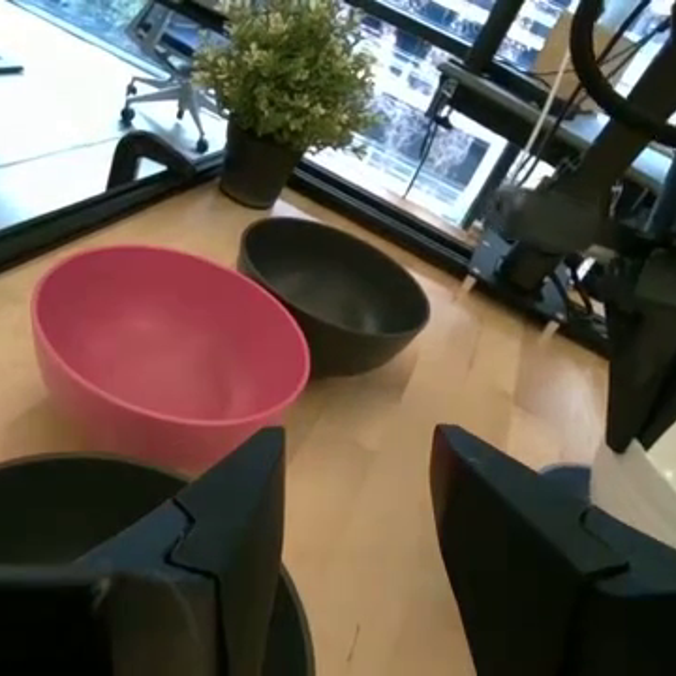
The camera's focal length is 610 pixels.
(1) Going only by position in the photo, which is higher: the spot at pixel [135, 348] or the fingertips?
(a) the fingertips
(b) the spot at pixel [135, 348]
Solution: b
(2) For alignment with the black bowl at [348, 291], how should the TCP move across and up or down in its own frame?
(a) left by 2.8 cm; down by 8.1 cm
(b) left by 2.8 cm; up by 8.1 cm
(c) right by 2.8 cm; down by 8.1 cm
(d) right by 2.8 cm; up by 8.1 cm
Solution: c
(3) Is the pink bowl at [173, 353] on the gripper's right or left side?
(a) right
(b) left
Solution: b
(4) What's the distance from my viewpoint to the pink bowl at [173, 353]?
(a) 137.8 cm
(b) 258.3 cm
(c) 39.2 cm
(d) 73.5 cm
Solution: c
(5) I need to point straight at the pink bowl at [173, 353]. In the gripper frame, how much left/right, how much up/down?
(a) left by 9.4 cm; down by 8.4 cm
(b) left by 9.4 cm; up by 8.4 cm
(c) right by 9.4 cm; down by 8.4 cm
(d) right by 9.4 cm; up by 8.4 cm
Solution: a
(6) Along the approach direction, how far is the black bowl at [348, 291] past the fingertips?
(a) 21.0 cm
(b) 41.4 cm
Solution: b
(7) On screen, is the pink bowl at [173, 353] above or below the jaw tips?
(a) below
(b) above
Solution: b
